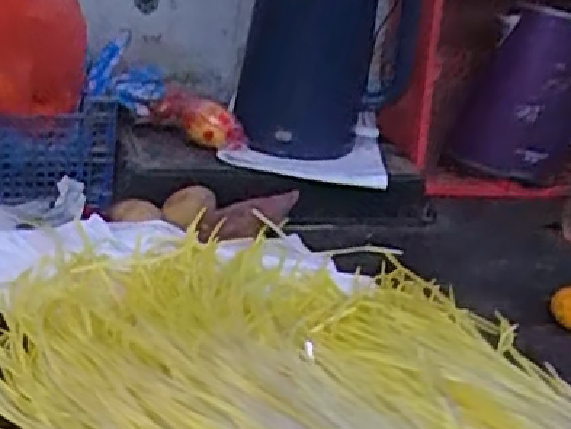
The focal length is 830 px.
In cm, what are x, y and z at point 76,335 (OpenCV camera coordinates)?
(-16.5, 9.5, 63.9)

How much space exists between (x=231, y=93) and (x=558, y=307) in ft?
1.94

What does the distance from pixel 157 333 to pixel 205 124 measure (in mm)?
376

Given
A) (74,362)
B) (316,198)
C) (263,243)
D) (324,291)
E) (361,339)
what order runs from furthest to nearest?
(316,198) → (263,243) → (324,291) → (361,339) → (74,362)

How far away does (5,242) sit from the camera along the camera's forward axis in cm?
75.4

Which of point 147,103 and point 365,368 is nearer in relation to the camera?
point 365,368

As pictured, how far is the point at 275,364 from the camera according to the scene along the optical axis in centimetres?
56.7

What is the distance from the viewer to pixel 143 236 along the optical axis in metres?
0.80

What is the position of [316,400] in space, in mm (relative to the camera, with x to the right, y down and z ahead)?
(19, 118, 526)

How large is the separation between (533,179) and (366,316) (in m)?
0.49

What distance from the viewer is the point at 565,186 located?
1089 millimetres

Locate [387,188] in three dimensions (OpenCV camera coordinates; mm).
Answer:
(116, -30, 966)

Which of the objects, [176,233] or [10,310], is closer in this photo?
[10,310]

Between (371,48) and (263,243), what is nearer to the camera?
(263,243)

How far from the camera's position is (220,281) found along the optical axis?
2.417 ft

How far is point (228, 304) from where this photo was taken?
68.1 cm

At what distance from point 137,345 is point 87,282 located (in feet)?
0.49

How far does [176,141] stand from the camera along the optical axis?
960mm

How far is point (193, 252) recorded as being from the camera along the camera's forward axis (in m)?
0.79

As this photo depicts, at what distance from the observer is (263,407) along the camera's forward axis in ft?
1.70

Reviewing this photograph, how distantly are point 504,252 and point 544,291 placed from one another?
0.214ft

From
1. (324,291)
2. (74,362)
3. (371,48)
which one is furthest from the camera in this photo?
(371,48)

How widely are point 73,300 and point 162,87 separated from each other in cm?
33.2
